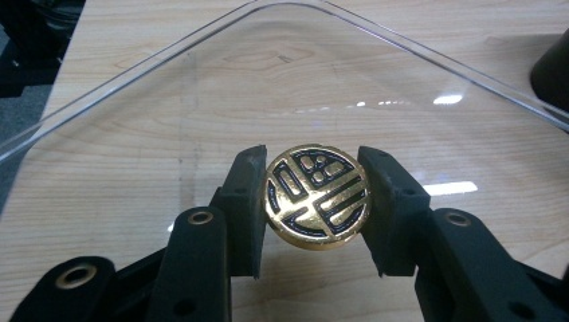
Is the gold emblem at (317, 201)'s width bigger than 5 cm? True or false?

False

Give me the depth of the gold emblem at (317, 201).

8.5 cm

